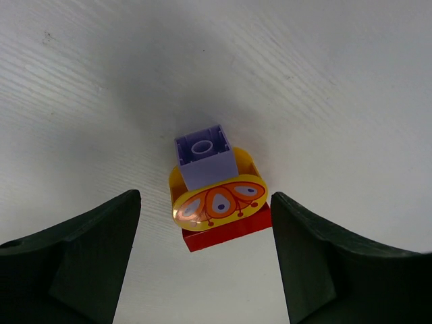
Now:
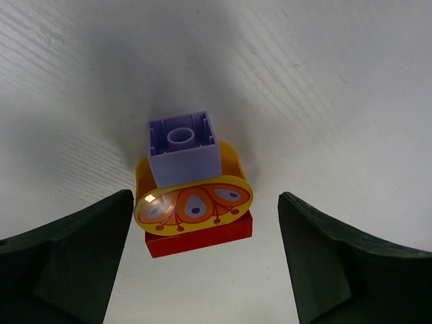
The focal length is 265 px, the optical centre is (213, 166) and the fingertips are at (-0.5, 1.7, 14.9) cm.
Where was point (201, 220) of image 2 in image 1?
[227, 215]
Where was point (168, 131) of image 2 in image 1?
[191, 144]
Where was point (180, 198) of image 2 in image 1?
[207, 197]
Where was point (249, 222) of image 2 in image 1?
[268, 213]
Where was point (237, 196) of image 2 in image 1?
[254, 191]
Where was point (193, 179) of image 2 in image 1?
[215, 181]
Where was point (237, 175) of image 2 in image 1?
[252, 173]
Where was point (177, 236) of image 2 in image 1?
[209, 231]
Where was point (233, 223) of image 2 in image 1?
[254, 215]
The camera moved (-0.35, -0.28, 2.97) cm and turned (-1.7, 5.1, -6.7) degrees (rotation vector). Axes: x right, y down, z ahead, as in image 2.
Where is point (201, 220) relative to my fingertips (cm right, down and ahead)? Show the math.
Match in image 1: (227, 215)
Lens distortion: small
Without the rotation = (227, 215) rotated by (1.7, -5.1, 6.7) degrees = (198, 207)
Disparity in y = 207 - 220 = -13 px
Pixels from centre = 207 - 166 = 41 px
Depth = (focal length · move down - pixels from centre · move ahead) / disparity = (265 · (-0.28) - 41 · 2.97) / (-13) = (-74.2 - 121.77) / (-13) = -195.97 / (-13) = 15.1 cm
Right of the camera = (x - centre x) · depth / focal length = (201 - 213) · 15.1 / 265 = -0.7 cm
Down from the camera = (y - centre y) · depth / focal length = (220 - 166) · 15.1 / 265 = 3.1 cm
From the fingertips = (right, down, depth) - fingertips = (-0.7, 3.1, 15.1) - (-0.5, 1.7, 14.9) = (-0.2, 1.4, 0.2) cm
Between the fingers? maybe
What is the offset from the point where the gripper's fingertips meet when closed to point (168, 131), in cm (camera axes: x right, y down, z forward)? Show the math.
Match in image 1: (191, 144)
Lens distortion: small
Without the rotation = (191, 144) rotated by (1.7, -5.1, 6.7) degrees = (170, 132)
Disparity in x = 170 - 168 = 2 px, too small to triangulate
Estimated depth ≈ 13.4 cm
Right of the camera = (x - centre x) · depth / focal length = (168 - 213) · 13.4 / 265 = -2.3 cm
Down from the camera = (y - centre y) · depth / focal length = (131 - 166) · 13.4 / 265 = -1.8 cm
From the fingertips = (right, down, depth) - fingertips = (-2.3, -1.8, 13.4) - (-0.5, 1.7, 14.9) = (-1.8, -3.5, -1.5) cm
Between the fingers? no
